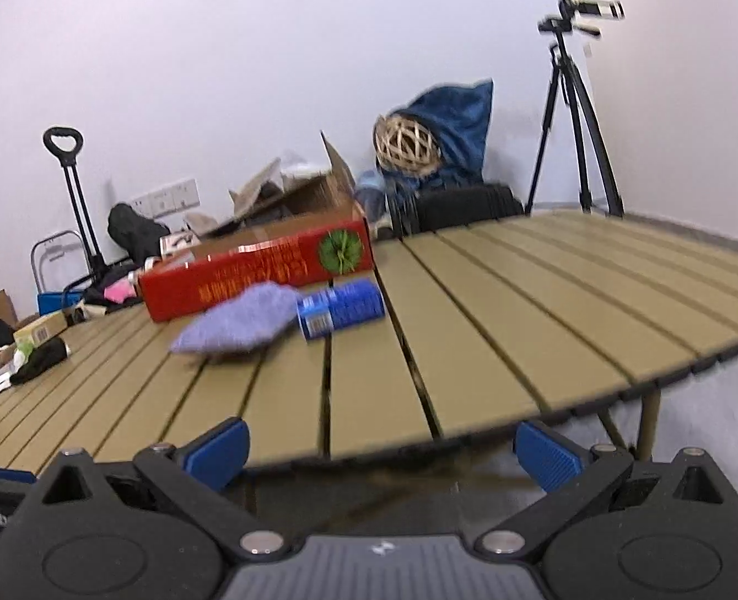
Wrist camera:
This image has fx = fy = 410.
Operator: Say the depth of the spot at <194, 91>. Answer in meters. Number only.
Robot: 1.113
Operator: Report the depth value at the spot at <387, 315>. Answer in meters. Number only.
Robot: 0.370
Operator: Can you tell how far the spot at <441, 163> is from the camera? Answer in meters. Number only.
Robot: 1.057
